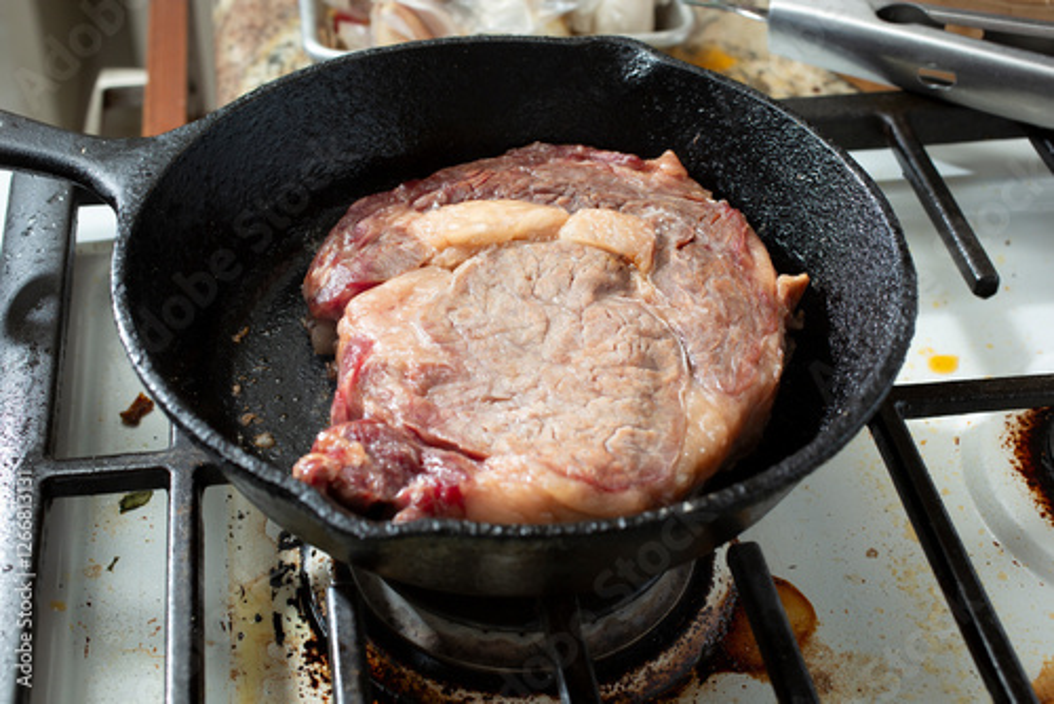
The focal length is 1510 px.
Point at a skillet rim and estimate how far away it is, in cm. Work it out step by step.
Location: (549, 530)
Edge pixels: (131, 353), (909, 327)
Span in pixels = √((909 - 131)² + (353 - 327)²) = 778 px
Actual span ≈ 22.6 cm
Distance = focal length · actual span / span in pixels = 1510 · 22.6 / 778 = 43.9 cm
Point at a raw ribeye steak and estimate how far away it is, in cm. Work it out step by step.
Location: (542, 338)
Edge pixels: (340, 376), (799, 296)
Span in pixels = √((799 - 340)² + (376 - 296)²) = 466 px
Actual span ≈ 16.0 cm
Distance = focal length · actual span / span in pixels = 1510 · 16.0 / 466 = 51.8 cm
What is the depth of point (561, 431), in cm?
48.6
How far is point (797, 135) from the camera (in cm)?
57.1
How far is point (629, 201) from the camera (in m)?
0.570
